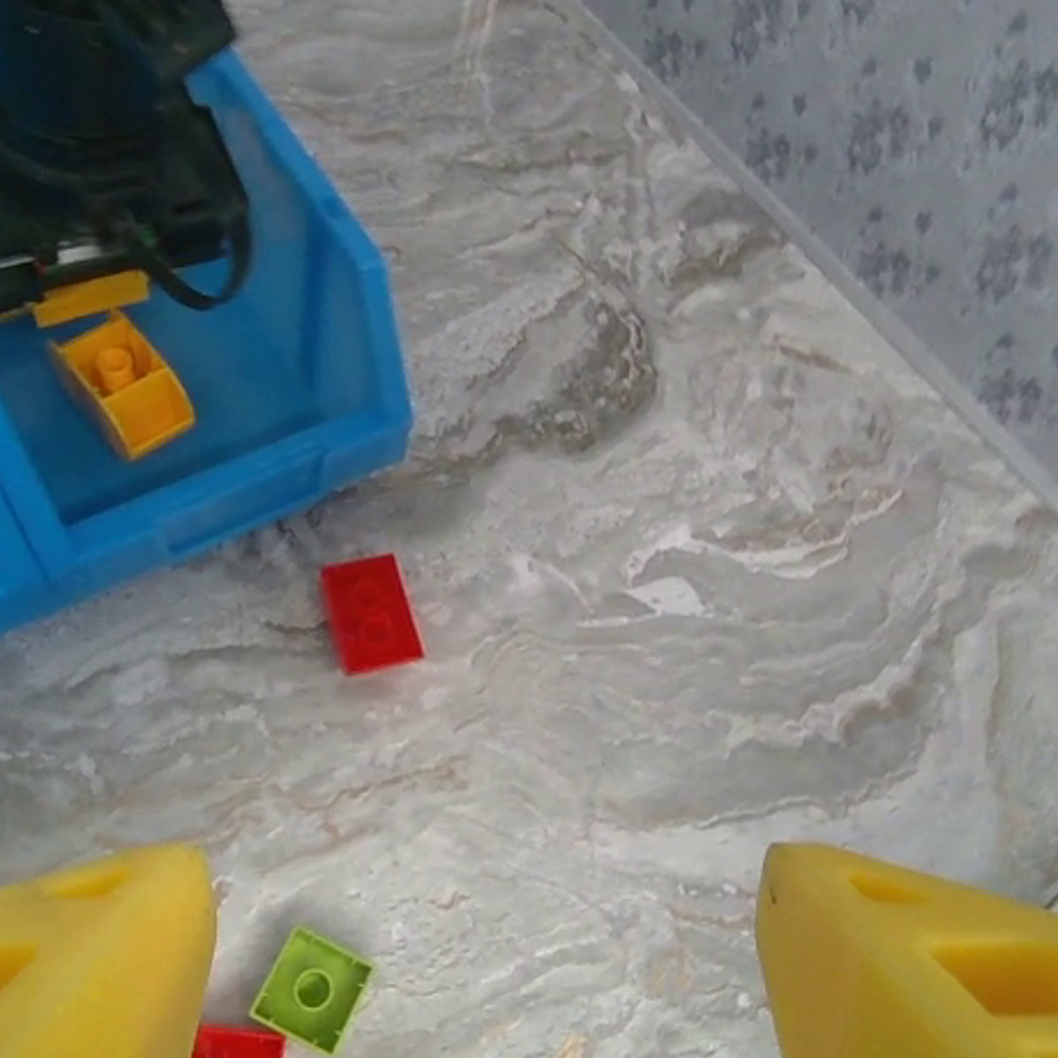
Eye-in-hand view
Query: How much is the width of the green brick near column 312, row 987? I need it in cm.
Result: 3.2
Query: For the blue tray and the table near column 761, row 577, which is farther from the camera?
Result: table
Query: How far is the loose red brick near column 372, row 614 located from the table? I need it in cm.
Result: 19.3
